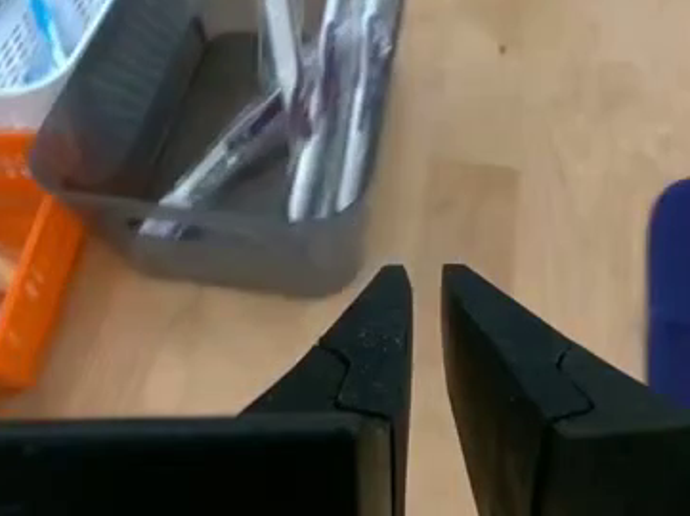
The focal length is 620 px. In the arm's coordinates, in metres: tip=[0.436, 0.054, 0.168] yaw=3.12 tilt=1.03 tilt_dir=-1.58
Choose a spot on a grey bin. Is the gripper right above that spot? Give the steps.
Grey bin: pixel (159, 86)
Where the gripper would land: (397, 498)
Gap right in the image ≈ -0.126 m
Gap up in the image ≈ 0.202 m
Image right, in the arm's axes = (cos(yaw), sin(yaw)) = (cos(3.12), sin(3.12)) = (-1.000, 0.022)
Image up, in the arm's axes = (-sin(yaw), cos(yaw)) = (-0.022, -1.000)
Move = gap right × image right + gap up × image up = -0.126 × (-1.000, 0.022) + 0.202 × (-0.022, -1.000) = (0.122, -0.205) m
New position = tip + move = (0.436, 0.054) + (0.122, -0.205) = (0.558, -0.151) m
Length of the move = √(0.122² + (-0.205)²) = 0.239 m
Lined up (within 0.02 m)? 0.239 ≥ 0.02, so no
